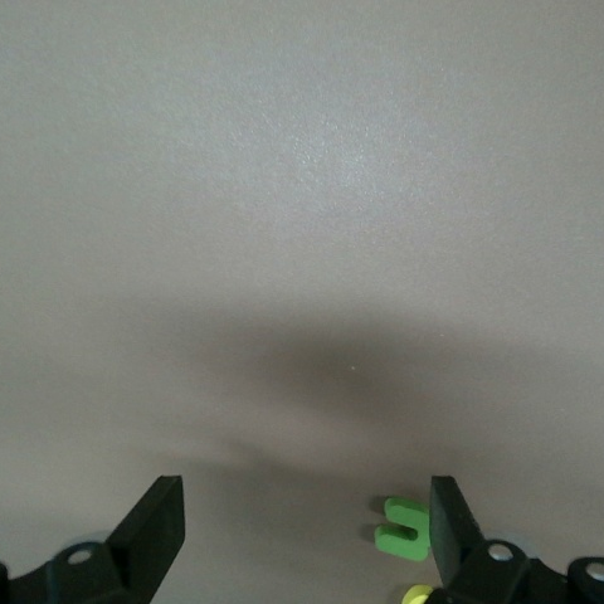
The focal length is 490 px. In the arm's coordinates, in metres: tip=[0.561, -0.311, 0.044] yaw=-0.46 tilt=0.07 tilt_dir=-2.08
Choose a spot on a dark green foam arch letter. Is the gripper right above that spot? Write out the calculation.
Dark green foam arch letter: at (403, 530)
Where the gripper would land: (314, 430)
Offset right in the image: about 0.039 m
Offset up in the image: about -0.048 m
Image right, in the arm's axes = (cos(yaw), sin(yaw)) = (cos(-0.46), sin(-0.46)) = (0.896, -0.444)
Image up, in the arm's axes = (-sin(yaw), cos(yaw)) = (0.444, 0.896)
Move = offset right * image right + offset up * image up = 0.039 * (0.896, -0.444) + (-0.048) * (0.444, 0.896) = (0.014, -0.060) m
New position = tip + move = (0.561, -0.311) + (0.014, -0.060) = (0.575, -0.371) m
Distance to move = sqrt(0.014^2 + (-0.060)^2) = 0.062 m
Lined up (within 0.02 m)? 0.062 >= 0.02, so no
